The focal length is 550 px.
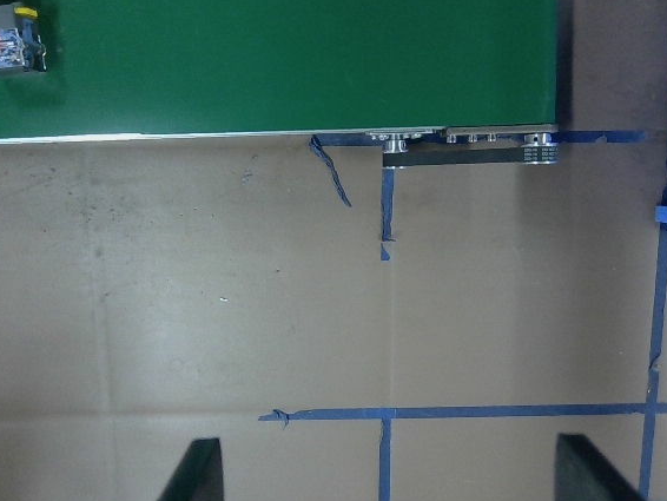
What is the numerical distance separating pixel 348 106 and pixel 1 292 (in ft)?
1.11

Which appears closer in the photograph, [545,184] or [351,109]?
[351,109]

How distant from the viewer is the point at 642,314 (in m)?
0.47

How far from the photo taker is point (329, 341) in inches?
18.79

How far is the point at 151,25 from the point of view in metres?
0.38

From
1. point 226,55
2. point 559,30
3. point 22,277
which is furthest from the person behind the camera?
point 22,277

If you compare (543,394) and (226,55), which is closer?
(226,55)

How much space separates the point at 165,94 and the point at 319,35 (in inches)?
4.49

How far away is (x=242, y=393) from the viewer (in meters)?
0.48

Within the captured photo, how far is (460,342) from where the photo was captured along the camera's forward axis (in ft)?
1.56

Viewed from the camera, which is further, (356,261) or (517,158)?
(356,261)

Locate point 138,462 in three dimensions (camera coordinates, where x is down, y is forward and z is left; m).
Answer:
(0.191, 0.496, 0.175)

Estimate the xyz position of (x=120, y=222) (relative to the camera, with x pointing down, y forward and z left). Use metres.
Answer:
(-0.024, 0.464, 0.178)

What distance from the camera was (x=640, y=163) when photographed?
45.2 cm

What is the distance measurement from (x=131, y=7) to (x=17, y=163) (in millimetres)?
175

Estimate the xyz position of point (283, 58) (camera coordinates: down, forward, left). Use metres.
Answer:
(-0.132, 0.379, 0.034)

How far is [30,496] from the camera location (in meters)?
0.50

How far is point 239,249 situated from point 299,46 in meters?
0.17

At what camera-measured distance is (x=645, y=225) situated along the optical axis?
45.9 cm

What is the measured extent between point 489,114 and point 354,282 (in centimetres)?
17.7

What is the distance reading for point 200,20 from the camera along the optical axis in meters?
0.38

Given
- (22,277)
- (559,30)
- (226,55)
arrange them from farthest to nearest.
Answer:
(22,277) → (559,30) → (226,55)
